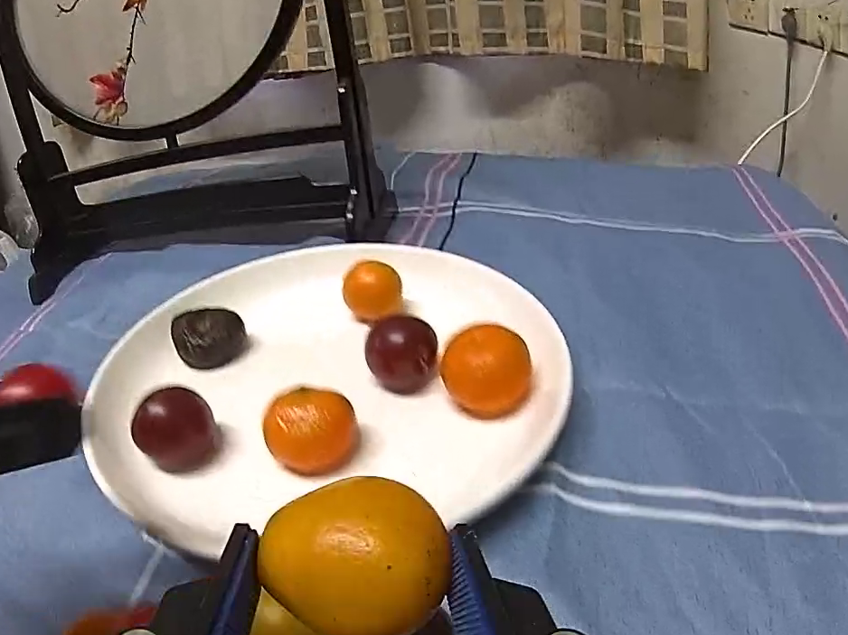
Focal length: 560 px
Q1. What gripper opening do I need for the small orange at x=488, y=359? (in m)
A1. 0.044 m.

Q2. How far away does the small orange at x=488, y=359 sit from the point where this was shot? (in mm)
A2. 257 mm.

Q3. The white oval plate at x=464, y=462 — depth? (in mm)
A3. 253 mm.

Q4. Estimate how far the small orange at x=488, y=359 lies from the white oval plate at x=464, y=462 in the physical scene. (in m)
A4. 0.049 m.

